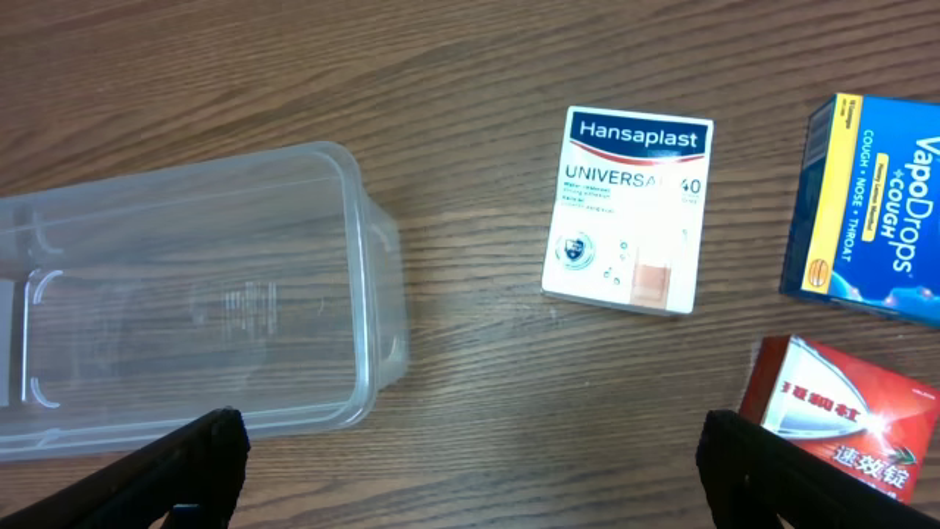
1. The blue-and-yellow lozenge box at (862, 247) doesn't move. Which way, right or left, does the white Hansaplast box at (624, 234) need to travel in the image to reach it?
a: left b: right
b
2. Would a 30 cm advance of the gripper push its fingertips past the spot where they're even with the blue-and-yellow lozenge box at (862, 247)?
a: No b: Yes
b
